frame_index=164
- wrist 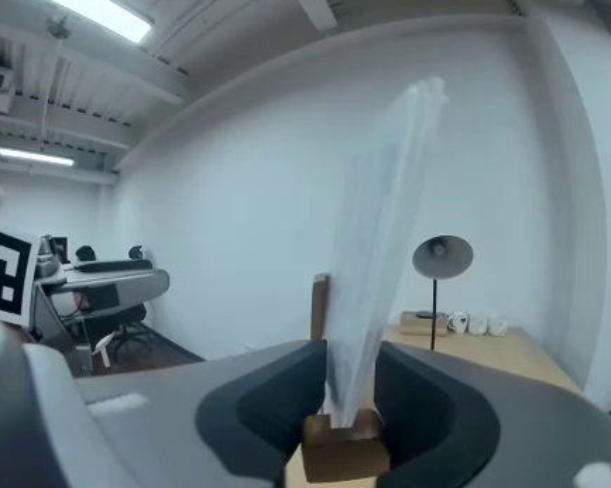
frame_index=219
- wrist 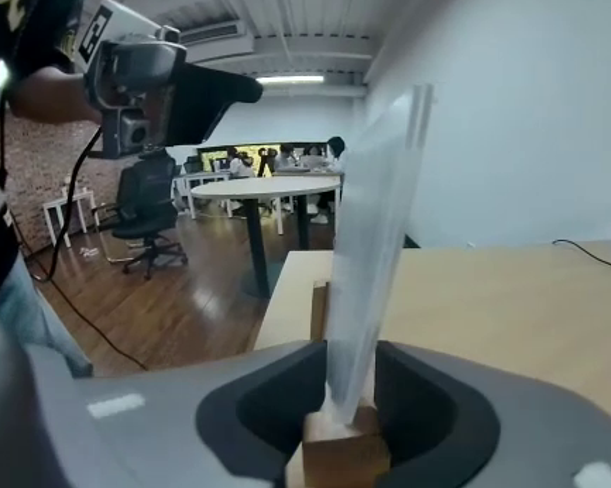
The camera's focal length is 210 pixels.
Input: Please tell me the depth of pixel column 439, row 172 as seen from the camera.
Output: ~1.48 m
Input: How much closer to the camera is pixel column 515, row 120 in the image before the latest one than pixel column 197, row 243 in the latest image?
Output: 1.99 m
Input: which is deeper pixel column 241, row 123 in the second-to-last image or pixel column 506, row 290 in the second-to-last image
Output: Pixel column 241, row 123 in the second-to-last image
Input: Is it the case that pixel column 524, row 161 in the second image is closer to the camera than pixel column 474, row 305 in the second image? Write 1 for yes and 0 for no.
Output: 0
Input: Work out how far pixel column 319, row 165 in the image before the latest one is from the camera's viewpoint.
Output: ~1.24 m
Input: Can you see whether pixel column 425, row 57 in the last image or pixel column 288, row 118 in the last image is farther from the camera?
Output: Pixel column 288, row 118 in the last image
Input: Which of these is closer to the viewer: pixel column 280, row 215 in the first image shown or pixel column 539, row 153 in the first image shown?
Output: Pixel column 539, row 153 in the first image shown
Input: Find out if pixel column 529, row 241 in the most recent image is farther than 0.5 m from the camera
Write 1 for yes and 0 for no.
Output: 1
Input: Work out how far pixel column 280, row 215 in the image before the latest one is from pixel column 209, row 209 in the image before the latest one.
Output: ~0.79 m
